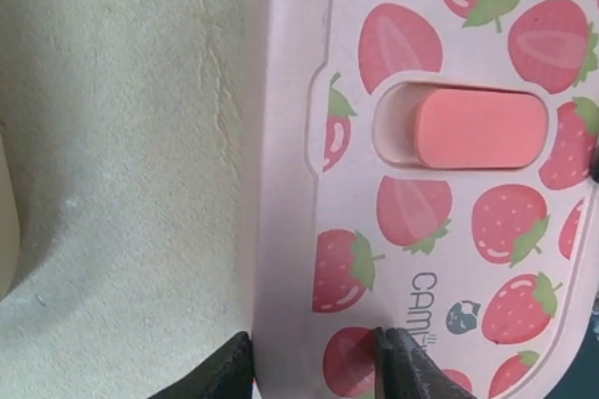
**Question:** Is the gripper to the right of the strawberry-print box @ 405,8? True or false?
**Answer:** False

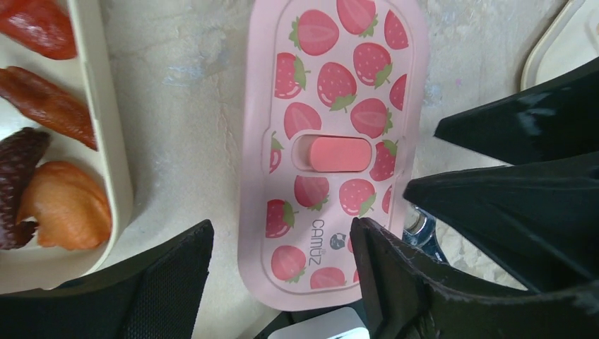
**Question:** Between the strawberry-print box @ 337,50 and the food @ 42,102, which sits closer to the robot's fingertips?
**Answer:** strawberry-print box

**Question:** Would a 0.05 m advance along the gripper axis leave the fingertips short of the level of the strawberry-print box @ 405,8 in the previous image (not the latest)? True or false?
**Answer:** False

